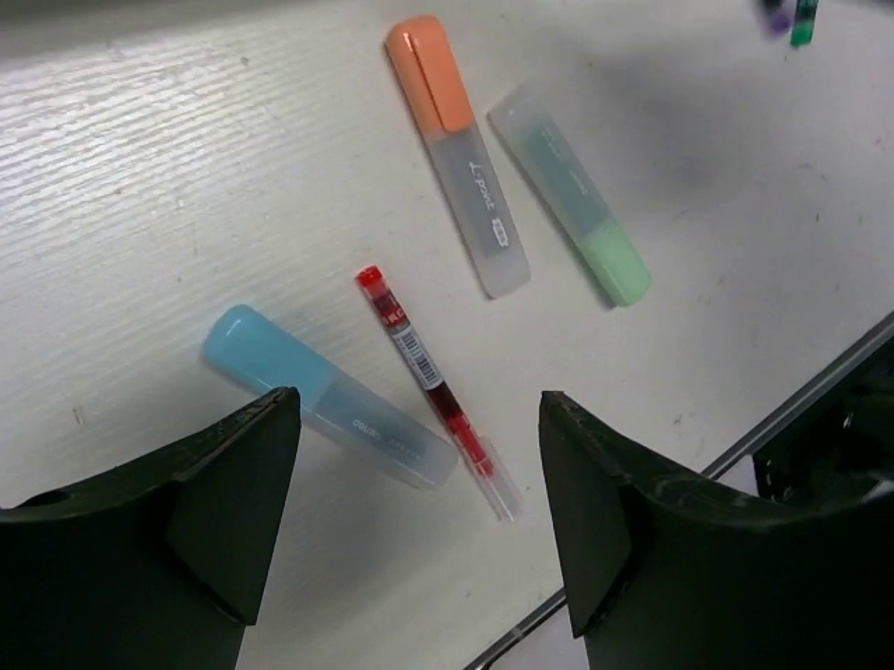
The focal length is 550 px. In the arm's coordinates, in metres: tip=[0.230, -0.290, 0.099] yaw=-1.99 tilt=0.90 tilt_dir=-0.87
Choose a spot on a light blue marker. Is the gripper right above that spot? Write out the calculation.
Light blue marker: pixel (328, 395)
Where the gripper would land: (335, 367)
Gap right in the image ≈ -0.003 m
Gap up in the image ≈ -0.011 m
Image right, in the arm's axes = (cos(yaw), sin(yaw)) = (cos(-1.99), sin(-1.99)) = (-0.407, -0.913)
Image up, in the arm's axes = (-sin(yaw), cos(yaw)) = (0.913, -0.407)
Move = gap right × image right + gap up × image up = -0.003 × (-0.407, -0.913) + (-0.011) × (0.913, -0.407) = (-0.009, 0.007) m
New position = tip + move = (0.230, -0.290) + (-0.009, 0.007) = (0.221, -0.283) m
Length of the move = √((-0.009)² + 0.007²) = 0.011 m
Lined up (within 0.02 m)? 0.011 < 0.02, so yes
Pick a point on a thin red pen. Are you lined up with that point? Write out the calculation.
Thin red pen: pixel (435, 392)
Where the gripper would land: (335, 367)
Gap right in the image ≈ 0.047 m
Gap up in the image ≈ -0.015 m
Image right, in the arm's axes = (cos(yaw), sin(yaw)) = (cos(-1.99), sin(-1.99)) = (-0.407, -0.913)
Image up, in the arm's axes = (-sin(yaw), cos(yaw)) = (0.913, -0.407)
Move = gap right × image right + gap up × image up = 0.047 × (-0.407, -0.913) + (-0.015) × (0.913, -0.407) = (-0.033, -0.037) m
New position = tip + move = (0.230, -0.290) + (-0.033, -0.037) = (0.197, -0.327) m
Length of the move = √((-0.033)² + (-0.037)²) = 0.050 m
Lined up (within 0.02 m)? 0.050 ≥ 0.02, so no
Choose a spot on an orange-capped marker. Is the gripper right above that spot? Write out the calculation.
Orange-capped marker: pixel (457, 155)
Where the gripper would land: (335, 367)
Gap right in the image ≈ 0.052 m
Gap up in the image ≈ 0.085 m
Image right, in the arm's axes = (cos(yaw), sin(yaw)) = (cos(-1.99), sin(-1.99)) = (-0.407, -0.913)
Image up, in the arm's axes = (-sin(yaw), cos(yaw)) = (0.913, -0.407)
Move = gap right × image right + gap up × image up = 0.052 × (-0.407, -0.913) + 0.085 × (0.913, -0.407) = (0.056, -0.082) m
New position = tip + move = (0.230, -0.290) + (0.056, -0.082) = (0.286, -0.372) m
Length of the move = √(0.056² + (-0.082)²) = 0.099 m
Lined up (within 0.02 m)? 0.099 ≥ 0.02, so no
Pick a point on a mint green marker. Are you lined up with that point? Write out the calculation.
Mint green marker: pixel (569, 196)
Where the gripper would land: (335, 367)
Gap right in the image ≈ 0.111 m
Gap up in the image ≈ 0.073 m
Image right, in the arm's axes = (cos(yaw), sin(yaw)) = (cos(-1.99), sin(-1.99)) = (-0.407, -0.913)
Image up, in the arm's axes = (-sin(yaw), cos(yaw)) = (0.913, -0.407)
Move = gap right × image right + gap up × image up = 0.111 × (-0.407, -0.913) + 0.073 × (0.913, -0.407) = (0.021, -0.131) m
New position = tip + move = (0.230, -0.290) + (0.021, -0.131) = (0.251, -0.421) m
Length of the move = √(0.021² + (-0.131)²) = 0.133 m
Lined up (within 0.02 m)? 0.133 ≥ 0.02, so no
